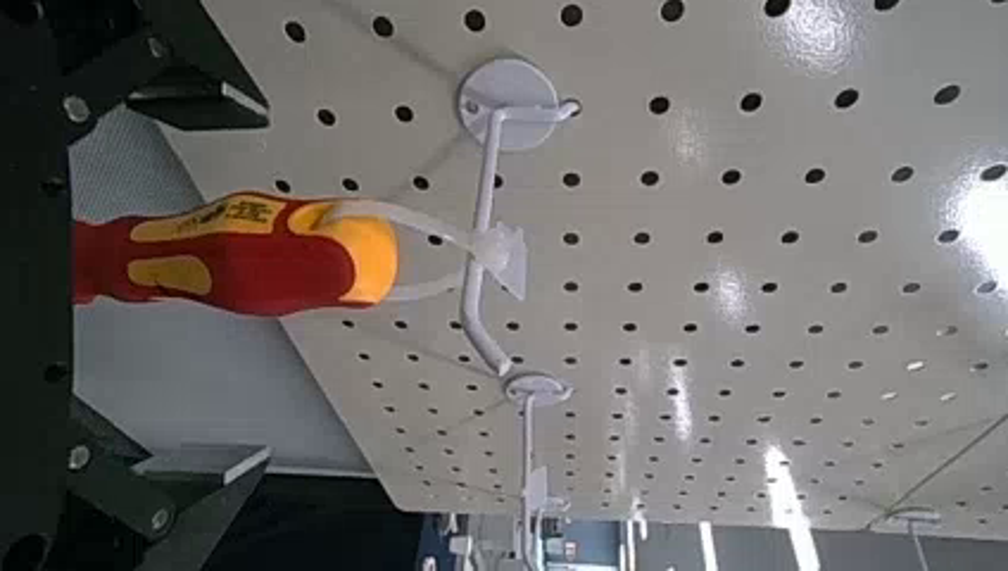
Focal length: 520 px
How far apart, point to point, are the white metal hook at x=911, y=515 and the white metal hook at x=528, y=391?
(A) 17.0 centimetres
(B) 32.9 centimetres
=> B
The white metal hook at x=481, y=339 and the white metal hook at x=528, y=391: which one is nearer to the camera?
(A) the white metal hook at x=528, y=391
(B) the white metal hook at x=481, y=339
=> B
